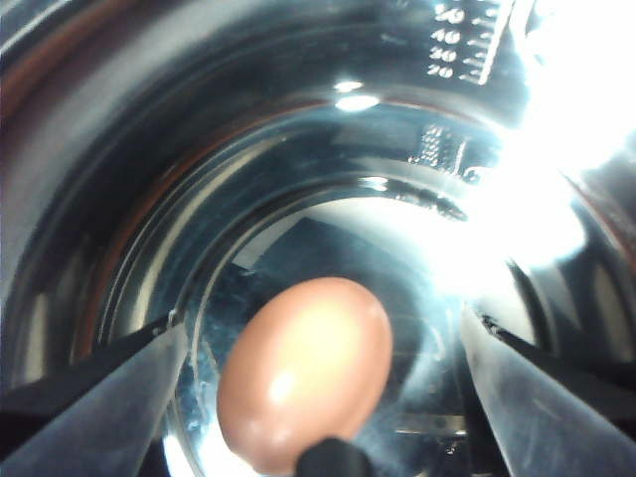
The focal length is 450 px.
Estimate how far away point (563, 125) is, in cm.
11.6
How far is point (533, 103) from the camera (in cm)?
11.8
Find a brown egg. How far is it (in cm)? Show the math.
Pixel: (305, 372)
Opposite edges: (242, 457), (368, 290)
Size in the image = √((368 - 242)² + (457 - 290)²) = 209 px
Actual size ≈ 5.3 cm
Distance from the camera = focal length · actual size / size in the image = 450 · 5.3 / 209 = 11.4 cm
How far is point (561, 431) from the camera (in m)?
0.091
